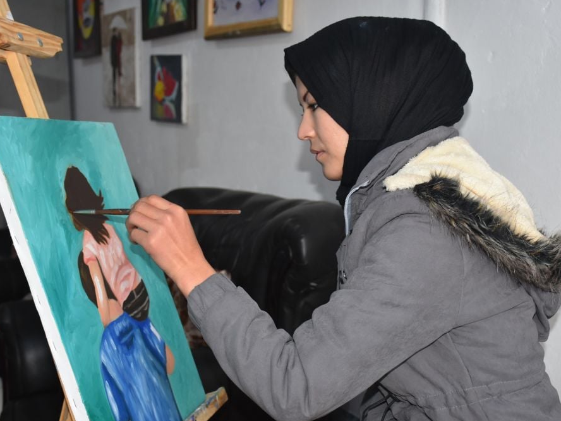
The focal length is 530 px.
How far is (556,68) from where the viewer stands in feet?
4.13

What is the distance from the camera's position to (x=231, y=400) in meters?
1.54

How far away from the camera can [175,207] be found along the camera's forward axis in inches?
35.3

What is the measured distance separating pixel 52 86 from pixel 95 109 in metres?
0.35

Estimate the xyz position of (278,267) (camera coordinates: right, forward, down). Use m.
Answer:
(-0.01, 1.55, 0.17)

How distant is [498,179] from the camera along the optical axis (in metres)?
0.86

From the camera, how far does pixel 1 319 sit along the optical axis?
160 cm

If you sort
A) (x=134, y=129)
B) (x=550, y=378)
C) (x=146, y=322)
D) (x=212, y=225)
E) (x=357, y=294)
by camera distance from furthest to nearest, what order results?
(x=134, y=129)
(x=212, y=225)
(x=550, y=378)
(x=146, y=322)
(x=357, y=294)

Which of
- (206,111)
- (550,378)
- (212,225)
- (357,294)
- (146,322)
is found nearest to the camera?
(357,294)

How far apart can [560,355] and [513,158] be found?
50 centimetres

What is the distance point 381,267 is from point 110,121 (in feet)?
9.07

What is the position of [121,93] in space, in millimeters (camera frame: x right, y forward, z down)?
(-889, 2971, -652)

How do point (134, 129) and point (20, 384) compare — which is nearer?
point (20, 384)

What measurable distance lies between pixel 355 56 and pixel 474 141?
68cm

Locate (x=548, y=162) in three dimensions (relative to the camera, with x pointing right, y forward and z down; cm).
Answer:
(64, 130, -12)

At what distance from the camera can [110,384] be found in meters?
0.95

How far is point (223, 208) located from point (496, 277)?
1.23m

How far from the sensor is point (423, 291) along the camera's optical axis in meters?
0.73

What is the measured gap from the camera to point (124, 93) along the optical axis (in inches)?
116

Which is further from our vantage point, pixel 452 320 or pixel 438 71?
pixel 438 71

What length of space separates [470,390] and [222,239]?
1144mm

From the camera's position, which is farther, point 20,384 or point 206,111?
point 206,111

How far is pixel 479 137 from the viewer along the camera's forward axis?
1452 mm
